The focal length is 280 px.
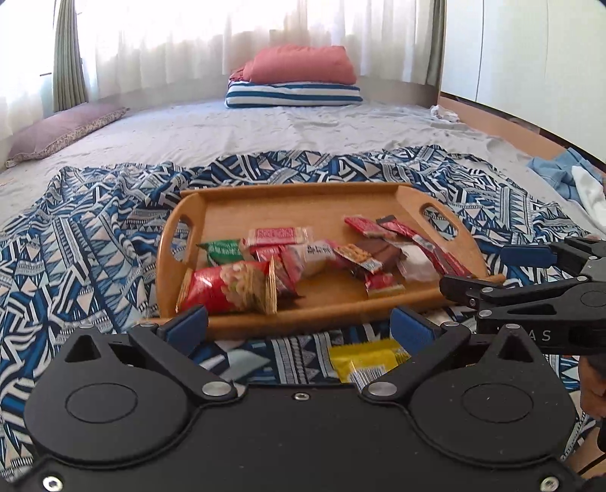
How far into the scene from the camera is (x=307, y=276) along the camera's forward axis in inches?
10.88

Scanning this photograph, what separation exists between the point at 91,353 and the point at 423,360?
0.344ft

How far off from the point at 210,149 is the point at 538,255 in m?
0.667

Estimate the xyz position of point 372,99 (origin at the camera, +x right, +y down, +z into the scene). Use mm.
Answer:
(392, -771, 1405)

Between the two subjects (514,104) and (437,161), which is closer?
(437,161)

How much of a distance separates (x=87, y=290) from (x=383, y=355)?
0.309m

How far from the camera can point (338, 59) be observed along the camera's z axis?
3.827 ft

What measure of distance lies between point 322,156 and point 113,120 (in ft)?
4.227

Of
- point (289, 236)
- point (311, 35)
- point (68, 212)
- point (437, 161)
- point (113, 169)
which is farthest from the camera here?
point (311, 35)

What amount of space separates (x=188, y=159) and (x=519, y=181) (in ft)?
2.714

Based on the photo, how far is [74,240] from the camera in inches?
12.68

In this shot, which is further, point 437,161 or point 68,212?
point 437,161

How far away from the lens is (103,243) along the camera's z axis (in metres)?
0.312

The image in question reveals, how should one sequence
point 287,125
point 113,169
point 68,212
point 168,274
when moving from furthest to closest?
point 287,125 → point 113,169 → point 68,212 → point 168,274

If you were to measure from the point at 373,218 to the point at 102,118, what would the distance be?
1437 millimetres

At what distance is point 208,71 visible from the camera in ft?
4.345

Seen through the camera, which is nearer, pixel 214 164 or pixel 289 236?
pixel 289 236

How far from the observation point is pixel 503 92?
0.898 metres

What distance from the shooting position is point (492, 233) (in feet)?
1.234

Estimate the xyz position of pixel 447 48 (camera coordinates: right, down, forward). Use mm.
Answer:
(850, -1106, 1206)

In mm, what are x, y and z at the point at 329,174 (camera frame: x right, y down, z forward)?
(50, -116, 500)

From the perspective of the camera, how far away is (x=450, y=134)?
0.892 metres

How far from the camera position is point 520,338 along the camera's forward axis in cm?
6.9
